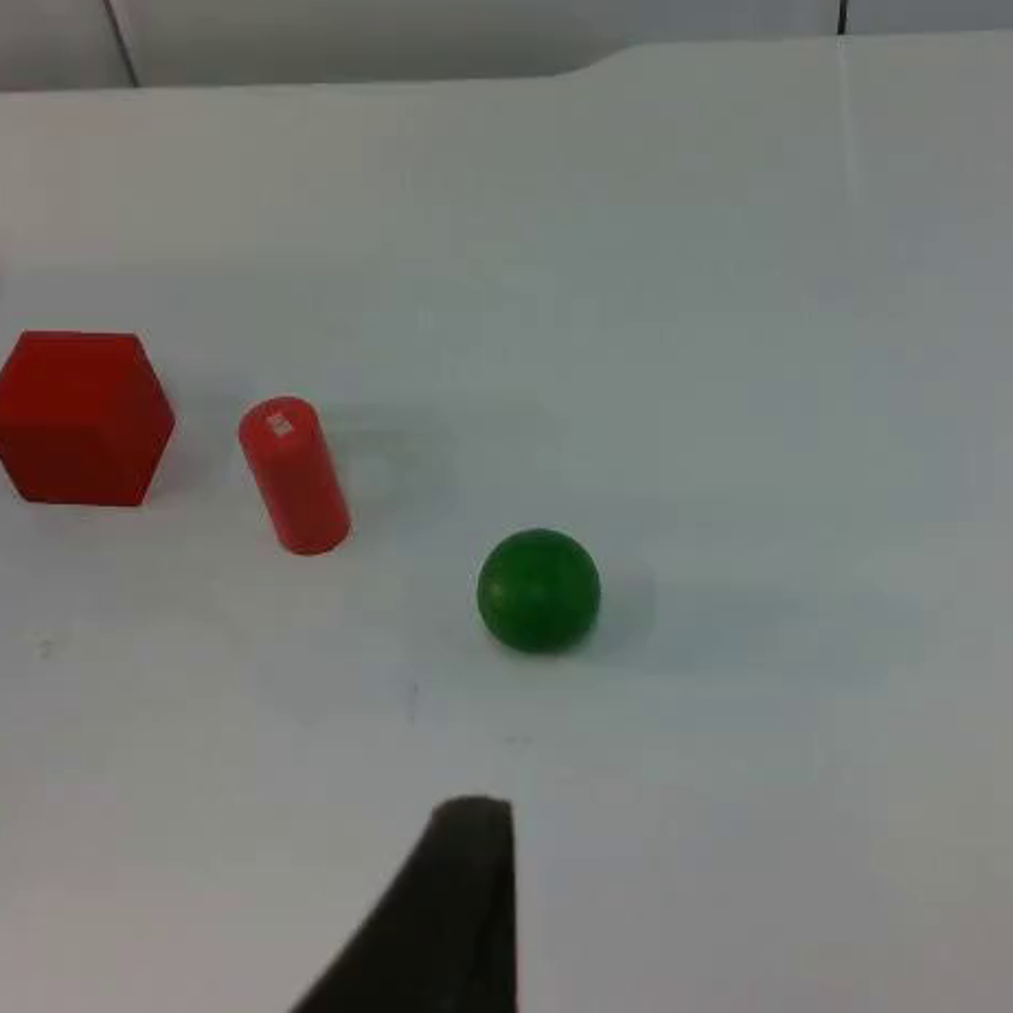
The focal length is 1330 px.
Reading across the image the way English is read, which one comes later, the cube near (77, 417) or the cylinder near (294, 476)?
the cylinder

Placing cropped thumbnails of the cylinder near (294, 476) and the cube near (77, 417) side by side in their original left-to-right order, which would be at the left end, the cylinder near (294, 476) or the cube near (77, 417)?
the cube

